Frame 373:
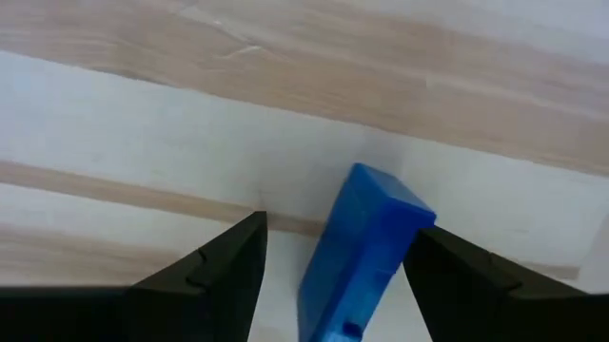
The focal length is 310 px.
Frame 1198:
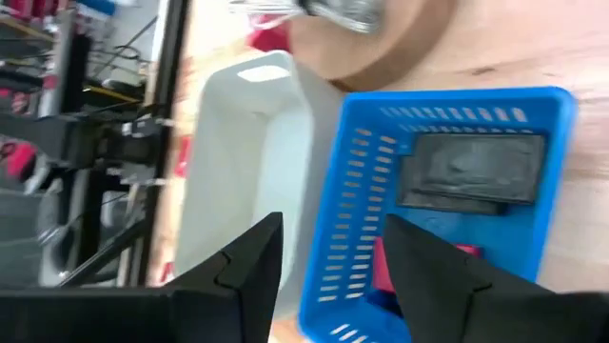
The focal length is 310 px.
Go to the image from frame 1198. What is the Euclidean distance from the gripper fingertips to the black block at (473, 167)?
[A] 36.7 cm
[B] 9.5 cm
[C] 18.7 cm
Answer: B
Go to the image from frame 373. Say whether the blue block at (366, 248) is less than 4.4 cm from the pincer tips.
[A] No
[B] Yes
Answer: B
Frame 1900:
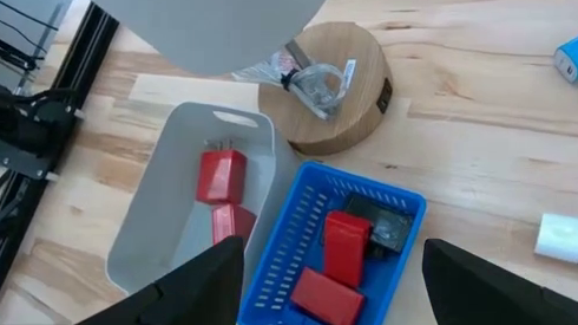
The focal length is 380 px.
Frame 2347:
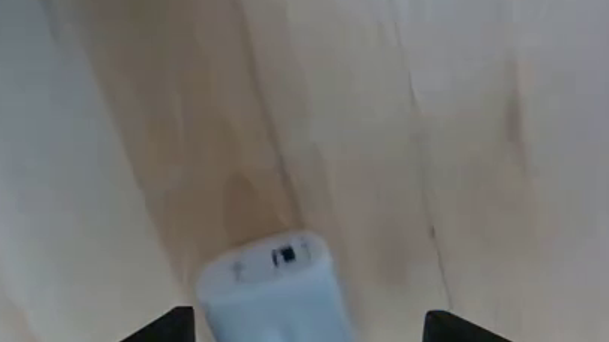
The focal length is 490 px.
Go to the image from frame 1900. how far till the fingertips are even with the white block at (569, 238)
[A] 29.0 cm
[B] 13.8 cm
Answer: B
